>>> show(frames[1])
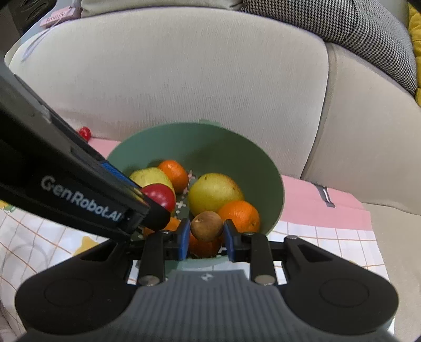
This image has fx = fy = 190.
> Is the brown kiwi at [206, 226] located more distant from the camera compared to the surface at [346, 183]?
nope
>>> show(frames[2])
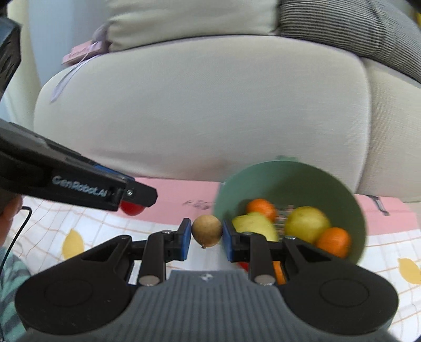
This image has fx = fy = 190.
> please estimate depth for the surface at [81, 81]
approximately 39.5 cm
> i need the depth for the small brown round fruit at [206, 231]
approximately 13.6 cm
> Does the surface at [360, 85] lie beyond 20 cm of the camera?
yep
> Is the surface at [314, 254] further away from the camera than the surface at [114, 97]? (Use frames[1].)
nope
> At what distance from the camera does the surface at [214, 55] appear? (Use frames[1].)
approximately 29.4 cm
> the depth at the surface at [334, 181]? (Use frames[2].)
approximately 24.1 cm
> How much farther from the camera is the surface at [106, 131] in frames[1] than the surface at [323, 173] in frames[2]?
11.6 cm
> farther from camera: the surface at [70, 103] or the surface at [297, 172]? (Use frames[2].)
the surface at [70, 103]
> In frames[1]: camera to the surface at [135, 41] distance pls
approximately 29.4 cm
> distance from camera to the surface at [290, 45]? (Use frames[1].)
approximately 27.7 cm
